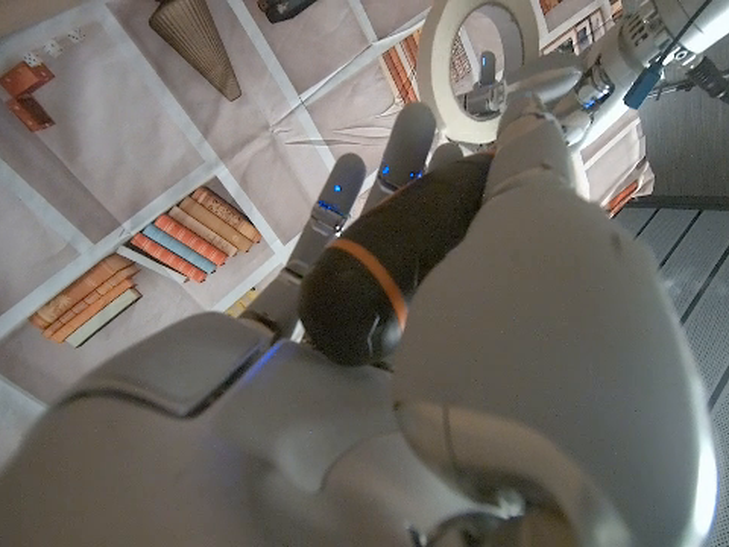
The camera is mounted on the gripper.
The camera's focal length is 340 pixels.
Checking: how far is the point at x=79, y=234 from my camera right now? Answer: I'd say 19 inches.
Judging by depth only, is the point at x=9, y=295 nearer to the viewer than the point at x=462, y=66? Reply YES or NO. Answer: YES
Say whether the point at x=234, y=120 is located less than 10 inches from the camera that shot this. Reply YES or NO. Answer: NO
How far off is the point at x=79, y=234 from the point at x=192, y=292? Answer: Just about 6 inches.
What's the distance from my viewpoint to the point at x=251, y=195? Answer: 22 inches from the camera.
